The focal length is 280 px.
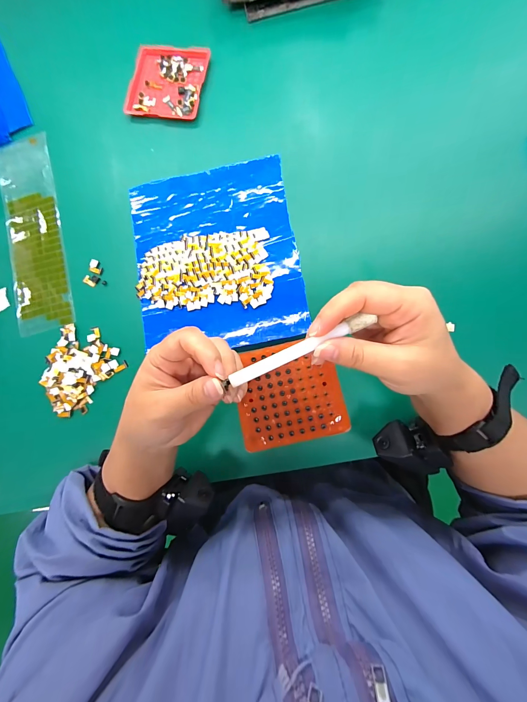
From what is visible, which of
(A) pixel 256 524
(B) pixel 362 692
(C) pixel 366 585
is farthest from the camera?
(A) pixel 256 524

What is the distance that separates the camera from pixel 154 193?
36.1cm

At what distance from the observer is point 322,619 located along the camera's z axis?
201 mm

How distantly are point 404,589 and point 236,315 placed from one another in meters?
0.28

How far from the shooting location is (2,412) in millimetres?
374

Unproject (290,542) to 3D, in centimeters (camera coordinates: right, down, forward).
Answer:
(2.3, 16.1, 23.7)

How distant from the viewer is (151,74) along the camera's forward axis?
37.7 centimetres

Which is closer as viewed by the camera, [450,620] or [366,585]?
[450,620]

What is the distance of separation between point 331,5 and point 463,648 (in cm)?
65.9

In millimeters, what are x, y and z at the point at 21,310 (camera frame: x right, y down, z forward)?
(-309, -52, 360)

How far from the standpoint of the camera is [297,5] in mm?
365

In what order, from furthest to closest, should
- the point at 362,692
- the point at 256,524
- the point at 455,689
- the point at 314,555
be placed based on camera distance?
the point at 256,524
the point at 314,555
the point at 455,689
the point at 362,692

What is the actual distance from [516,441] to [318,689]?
0.721 feet

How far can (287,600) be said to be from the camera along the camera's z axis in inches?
8.04

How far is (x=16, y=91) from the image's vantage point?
40.2 cm

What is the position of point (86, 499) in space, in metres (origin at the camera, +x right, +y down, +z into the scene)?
(-0.158, 0.132, 0.251)

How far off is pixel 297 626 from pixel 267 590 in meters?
0.03

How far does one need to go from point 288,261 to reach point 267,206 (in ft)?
0.24

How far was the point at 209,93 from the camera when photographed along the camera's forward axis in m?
0.36

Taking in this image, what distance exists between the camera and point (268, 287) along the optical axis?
1.072 ft

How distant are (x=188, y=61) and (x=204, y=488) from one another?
52.4 centimetres

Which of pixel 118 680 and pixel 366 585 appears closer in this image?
pixel 118 680
